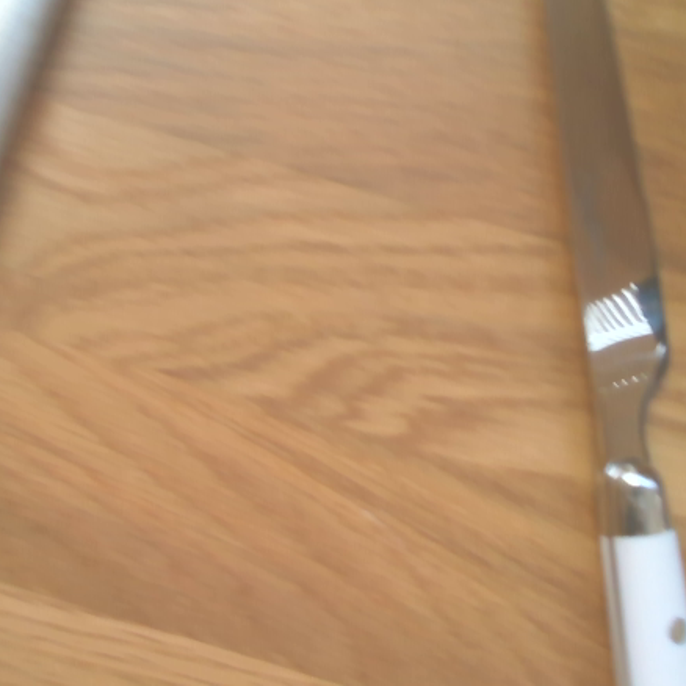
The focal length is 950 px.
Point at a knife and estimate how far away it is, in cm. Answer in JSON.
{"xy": [613, 216], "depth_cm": 20.8}
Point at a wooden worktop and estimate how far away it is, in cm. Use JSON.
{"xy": [268, 326], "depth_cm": 21.0}
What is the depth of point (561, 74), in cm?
21.0
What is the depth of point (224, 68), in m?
0.212
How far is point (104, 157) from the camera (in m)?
0.212
